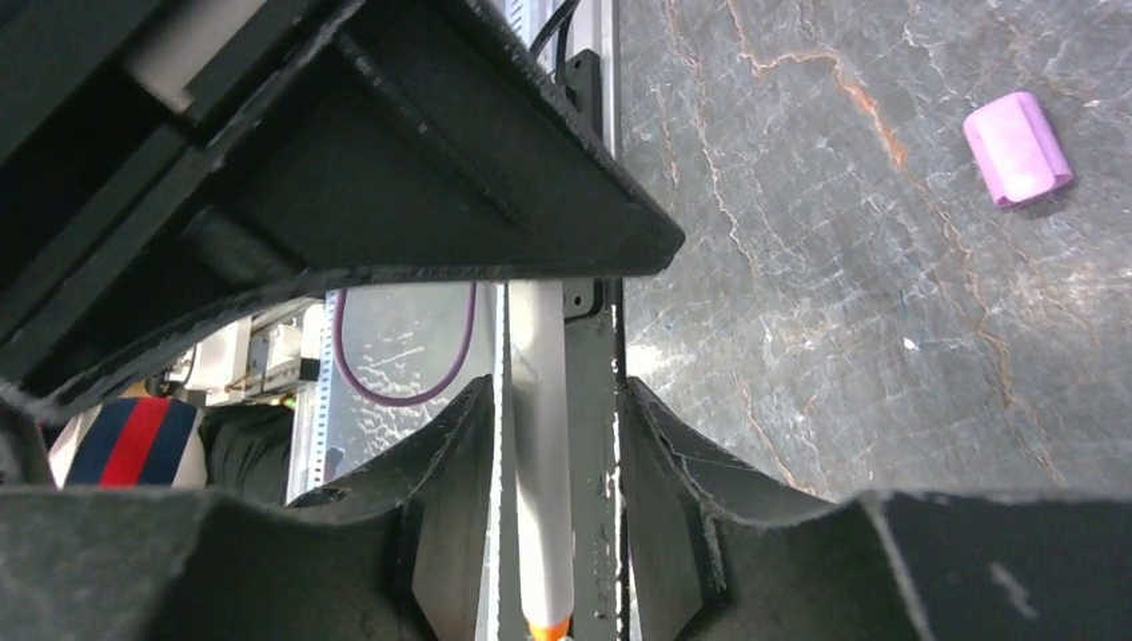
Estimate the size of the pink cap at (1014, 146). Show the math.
Physical size ≈ 4.0 cm
Edges: (994, 100), (1036, 196)
Apparent size = √((1036 - 994)² + (196 - 100)²) = 105 px
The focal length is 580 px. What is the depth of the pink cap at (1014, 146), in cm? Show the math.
Distance from the camera = focal length · physical size / apparent size = 580 · 4.0 / 105 = 22.1 cm
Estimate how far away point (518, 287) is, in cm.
13.6
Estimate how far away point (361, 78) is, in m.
0.10
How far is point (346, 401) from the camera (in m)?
0.66
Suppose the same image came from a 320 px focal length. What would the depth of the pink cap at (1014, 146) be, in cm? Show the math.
Distance from the camera = focal length · physical size / apparent size = 320 · 4.0 / 105 = 12.2 cm
